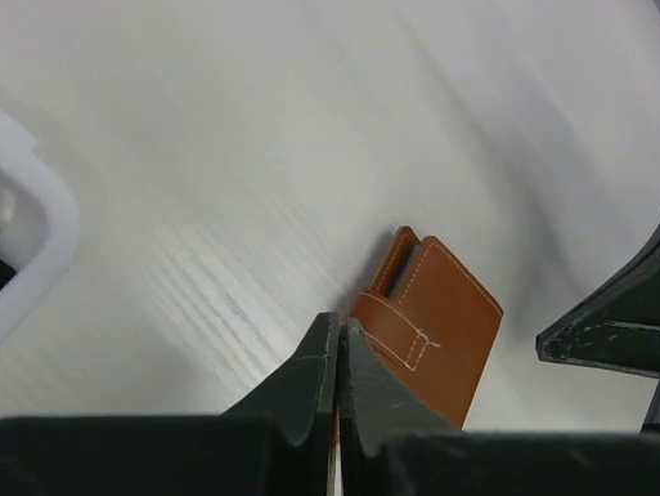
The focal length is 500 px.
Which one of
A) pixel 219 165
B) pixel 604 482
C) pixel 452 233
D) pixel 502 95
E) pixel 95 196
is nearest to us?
pixel 604 482

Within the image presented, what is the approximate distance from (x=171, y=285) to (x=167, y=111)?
0.071 metres

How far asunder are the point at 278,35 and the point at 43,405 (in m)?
0.186

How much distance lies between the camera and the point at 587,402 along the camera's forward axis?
0.311 metres

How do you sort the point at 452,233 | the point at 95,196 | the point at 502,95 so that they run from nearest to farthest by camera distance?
the point at 95,196 < the point at 452,233 < the point at 502,95

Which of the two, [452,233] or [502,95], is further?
[502,95]

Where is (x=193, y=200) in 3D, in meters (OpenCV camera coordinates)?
(-0.055, -0.019, 0.203)

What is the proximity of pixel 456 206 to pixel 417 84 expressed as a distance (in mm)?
72

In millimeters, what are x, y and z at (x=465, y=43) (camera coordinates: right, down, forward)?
(84, -127, 316)

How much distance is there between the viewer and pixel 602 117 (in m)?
0.390

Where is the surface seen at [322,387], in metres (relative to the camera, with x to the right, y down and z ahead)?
(-0.001, 0.025, 0.091)

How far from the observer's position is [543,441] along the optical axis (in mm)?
32

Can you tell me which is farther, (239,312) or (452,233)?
(452,233)

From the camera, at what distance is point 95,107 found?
19.1 cm

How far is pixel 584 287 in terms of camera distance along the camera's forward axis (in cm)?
33.3

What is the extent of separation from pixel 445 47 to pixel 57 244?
251mm

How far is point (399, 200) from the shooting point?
261mm

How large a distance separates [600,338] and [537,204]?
0.333 ft

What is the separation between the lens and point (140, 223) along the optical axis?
191mm

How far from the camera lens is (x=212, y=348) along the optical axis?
0.195 metres

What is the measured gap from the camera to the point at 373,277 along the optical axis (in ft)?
0.755

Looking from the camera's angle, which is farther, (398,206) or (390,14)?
(390,14)

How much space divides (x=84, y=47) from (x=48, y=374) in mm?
122
